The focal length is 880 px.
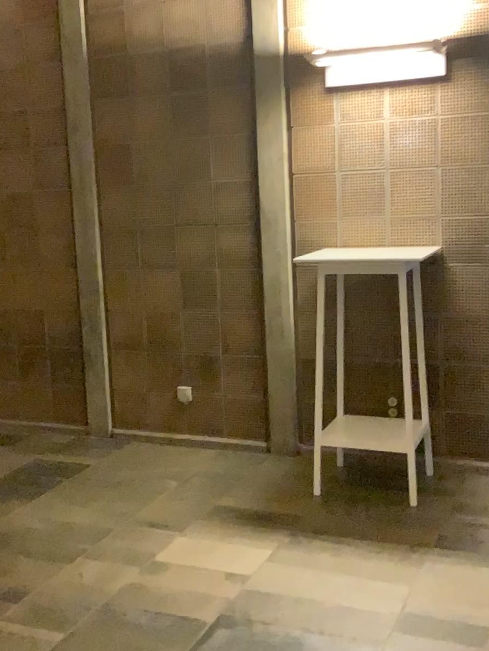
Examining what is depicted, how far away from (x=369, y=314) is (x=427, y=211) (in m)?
0.61

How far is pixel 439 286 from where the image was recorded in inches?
180

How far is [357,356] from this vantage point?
468cm

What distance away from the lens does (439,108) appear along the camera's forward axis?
4420 mm

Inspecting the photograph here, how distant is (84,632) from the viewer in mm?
3094

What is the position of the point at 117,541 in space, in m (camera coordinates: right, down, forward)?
(-0.56, 0.95, 3.87)

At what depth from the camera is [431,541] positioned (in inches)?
149

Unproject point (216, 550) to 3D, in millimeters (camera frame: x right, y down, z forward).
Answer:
(-120, 951, 3761)

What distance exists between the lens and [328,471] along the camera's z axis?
470cm

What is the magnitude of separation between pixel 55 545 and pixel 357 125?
8.43 feet

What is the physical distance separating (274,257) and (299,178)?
0.45m

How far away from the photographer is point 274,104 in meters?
4.69

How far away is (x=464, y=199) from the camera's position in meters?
4.46

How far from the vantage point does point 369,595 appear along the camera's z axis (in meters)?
3.33

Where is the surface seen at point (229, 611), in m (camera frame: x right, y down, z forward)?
(-0.06, 1.04, 3.23)
